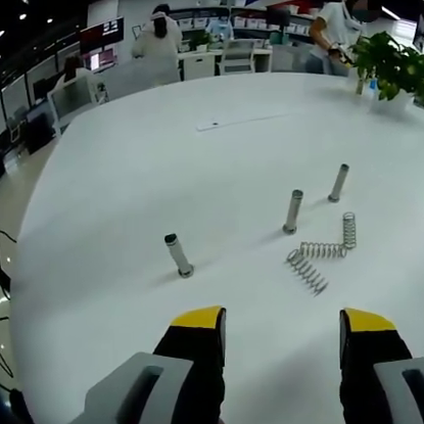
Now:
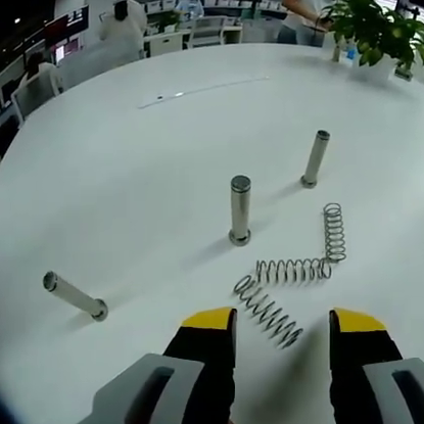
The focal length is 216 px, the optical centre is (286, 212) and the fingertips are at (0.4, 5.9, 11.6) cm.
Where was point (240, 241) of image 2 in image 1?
[290, 232]
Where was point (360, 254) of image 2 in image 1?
[368, 247]
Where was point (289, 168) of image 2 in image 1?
[320, 185]
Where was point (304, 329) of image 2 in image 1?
[329, 283]
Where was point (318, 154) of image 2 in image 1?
[341, 180]
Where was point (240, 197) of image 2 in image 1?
[296, 203]
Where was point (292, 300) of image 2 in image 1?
[322, 267]
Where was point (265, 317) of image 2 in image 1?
[305, 274]
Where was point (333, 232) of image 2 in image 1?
[348, 230]
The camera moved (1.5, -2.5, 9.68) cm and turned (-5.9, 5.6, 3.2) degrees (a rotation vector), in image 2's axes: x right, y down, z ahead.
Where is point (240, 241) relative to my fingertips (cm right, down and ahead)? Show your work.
In image 1: (290, 232)
Lens distortion: small
Without the rotation = (290, 232) rotated by (5.9, -5.6, -3.2) degrees = (269, 210)
Shift in y = 210 - 241 = -31 px
Pixels from centre = 210 - 212 = -2 px
Depth = (focal length · move down - pixels from centre · move ahead) / shift = (216 · (-2.5) - (-2) · 9.68) / (-31) = (-540 - (-19.36)) / (-31) = -520.64 / (-31) = 16.8 cm
Right of the camera = (x - centre x) · depth / focal length = (240 - 286) · 16.8 / 216 = -3.6 cm
Down from the camera = (y - centre y) · depth / focal length = (241 - 212) · 16.8 / 216 = 2.3 cm
Offset = (right, down, depth) - fingertips = (-3.6, 2.3, 16.8) - (0.4, 5.9, 11.6) = (-4.0, -3.6, 5.2) cm
Between the fingers? no
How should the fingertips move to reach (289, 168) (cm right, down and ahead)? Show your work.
In image 1: (320, 185)
Lens distortion: small
Without the rotation = (320, 185) rotated by (5.9, -5.6, -3.2) degrees = (297, 161)
Shift in x = 297 - 289 = 8 px, too small to triangulate
Estimated depth ≈ 22.5 cm
Right of the camera = (x - centre x) · depth / focal length = (289 - 286) · 22.5 / 216 = 0.3 cm
Down from the camera = (y - centre y) · depth / focal length = (168 - 212) · 22.5 / 216 = -4.6 cm
Offset = (right, down, depth) - fingertips = (0.3, -4.6, 22.5) - (0.4, 5.9, 11.6) = (-0.1, -10.5, 10.9) cm
Between the fingers? no
